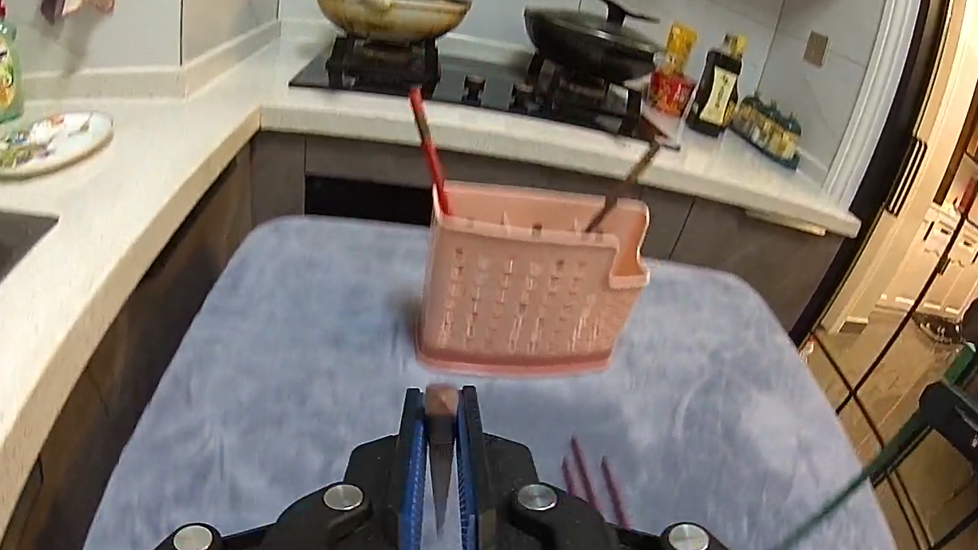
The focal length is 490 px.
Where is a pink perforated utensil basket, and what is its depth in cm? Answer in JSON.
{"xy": [519, 291], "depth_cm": 37.3}
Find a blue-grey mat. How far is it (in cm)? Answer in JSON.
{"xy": [296, 395], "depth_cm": 37.2}
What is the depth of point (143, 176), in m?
0.478
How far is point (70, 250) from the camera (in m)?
0.356
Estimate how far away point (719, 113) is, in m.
1.025
